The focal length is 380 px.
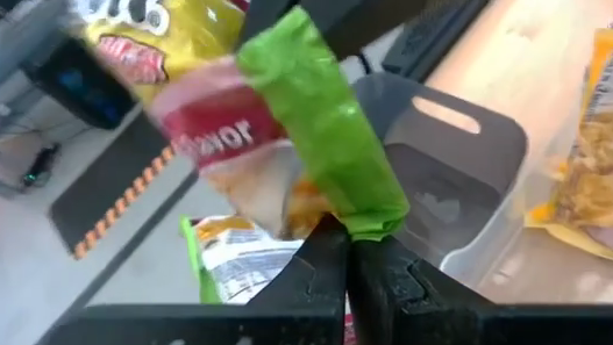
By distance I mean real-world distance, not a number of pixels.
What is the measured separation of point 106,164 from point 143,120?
0.979 ft

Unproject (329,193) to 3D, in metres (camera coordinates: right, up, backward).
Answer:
(0.005, -0.004, -0.081)

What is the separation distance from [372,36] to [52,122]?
2.676 m

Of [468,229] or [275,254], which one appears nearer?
[275,254]

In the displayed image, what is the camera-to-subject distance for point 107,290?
152.2cm

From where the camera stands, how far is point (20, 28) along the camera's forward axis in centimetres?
191.0

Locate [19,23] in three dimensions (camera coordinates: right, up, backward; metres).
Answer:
(-1.497, 0.777, -1.957)

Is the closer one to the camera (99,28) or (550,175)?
(99,28)

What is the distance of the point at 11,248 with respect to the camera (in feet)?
6.346

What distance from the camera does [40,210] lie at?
2.004 m

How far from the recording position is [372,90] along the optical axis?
1.012 ft

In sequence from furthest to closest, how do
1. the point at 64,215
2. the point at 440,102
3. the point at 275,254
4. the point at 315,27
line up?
the point at 64,215 > the point at 440,102 > the point at 275,254 > the point at 315,27

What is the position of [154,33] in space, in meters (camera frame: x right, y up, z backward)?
(-0.031, 0.028, -0.076)

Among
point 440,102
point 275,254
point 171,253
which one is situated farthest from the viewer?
point 171,253

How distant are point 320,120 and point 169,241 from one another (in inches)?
62.31

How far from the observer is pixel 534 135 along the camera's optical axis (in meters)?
0.300

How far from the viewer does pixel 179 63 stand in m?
0.073

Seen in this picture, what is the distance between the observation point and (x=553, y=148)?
28.8 centimetres

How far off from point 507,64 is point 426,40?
8.1cm

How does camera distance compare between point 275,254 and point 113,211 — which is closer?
point 275,254

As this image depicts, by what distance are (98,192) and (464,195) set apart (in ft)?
6.445

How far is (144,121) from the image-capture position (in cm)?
202.7
